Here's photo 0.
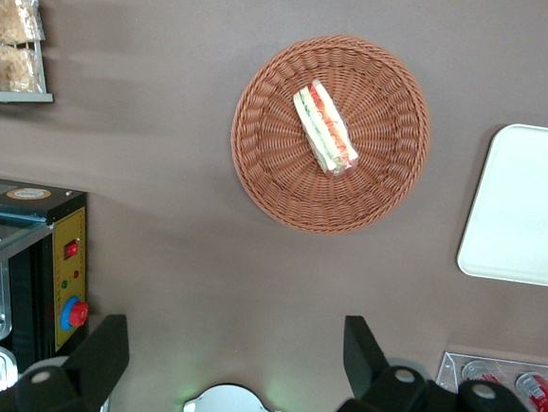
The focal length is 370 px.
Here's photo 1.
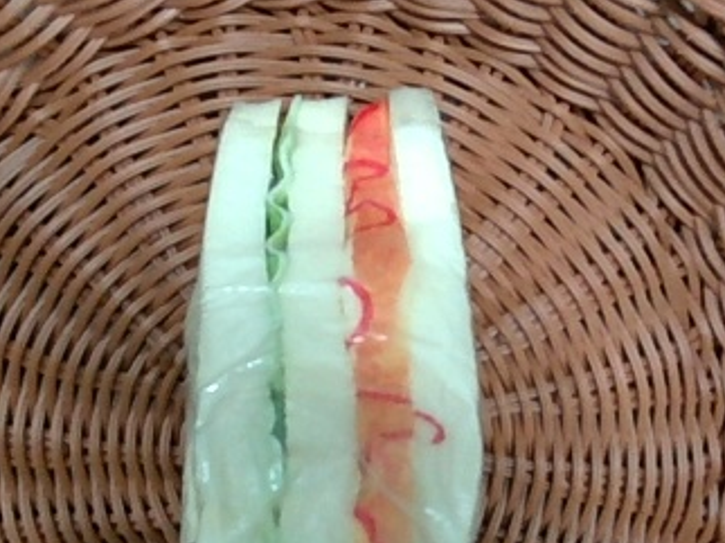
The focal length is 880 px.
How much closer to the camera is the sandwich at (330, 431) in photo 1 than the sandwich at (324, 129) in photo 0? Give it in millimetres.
401 millimeters
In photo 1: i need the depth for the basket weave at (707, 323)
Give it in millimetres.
about 218 millimeters
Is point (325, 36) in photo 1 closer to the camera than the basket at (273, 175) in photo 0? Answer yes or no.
yes
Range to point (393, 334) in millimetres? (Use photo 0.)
about 700 millimeters
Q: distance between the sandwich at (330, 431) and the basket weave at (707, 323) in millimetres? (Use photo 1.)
about 115 millimeters
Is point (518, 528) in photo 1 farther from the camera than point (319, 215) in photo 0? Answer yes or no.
no
